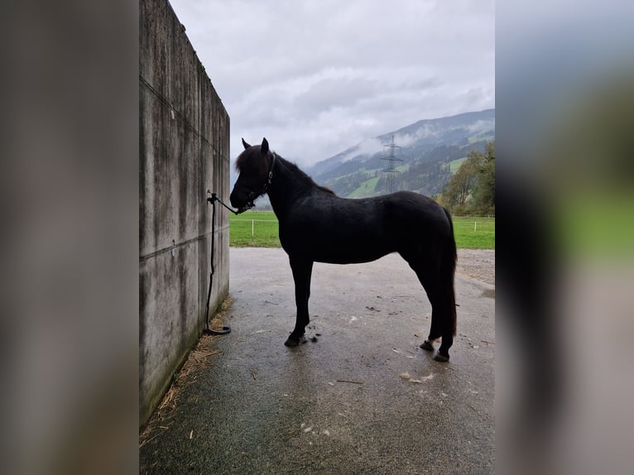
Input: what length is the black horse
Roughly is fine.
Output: 2.3m.
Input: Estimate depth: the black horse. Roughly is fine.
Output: 3.3m.
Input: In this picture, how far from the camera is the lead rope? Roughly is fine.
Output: 3.3m.
